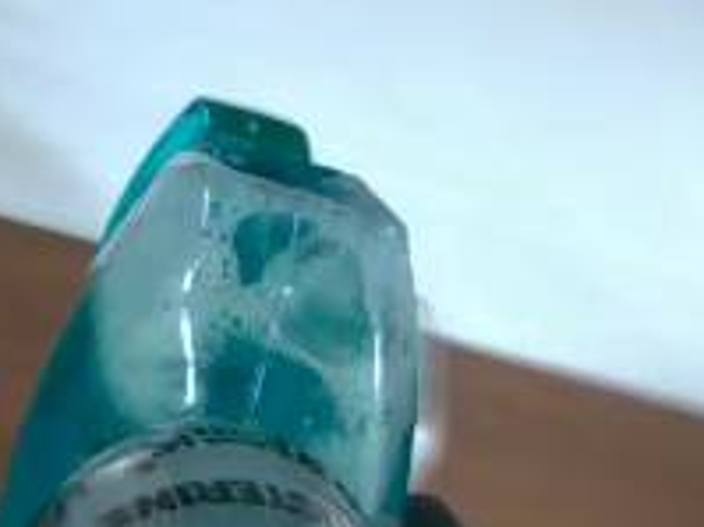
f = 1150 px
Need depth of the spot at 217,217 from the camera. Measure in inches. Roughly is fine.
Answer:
Approximately 4 in.
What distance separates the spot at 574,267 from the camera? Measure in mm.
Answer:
It's 828 mm away.
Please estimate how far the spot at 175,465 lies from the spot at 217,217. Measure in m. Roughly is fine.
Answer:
Straight line: 0.03 m.
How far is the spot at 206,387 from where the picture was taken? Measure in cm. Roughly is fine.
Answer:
The depth is 10 cm.
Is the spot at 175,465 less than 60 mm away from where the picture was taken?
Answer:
No.
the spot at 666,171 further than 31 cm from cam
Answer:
Yes.
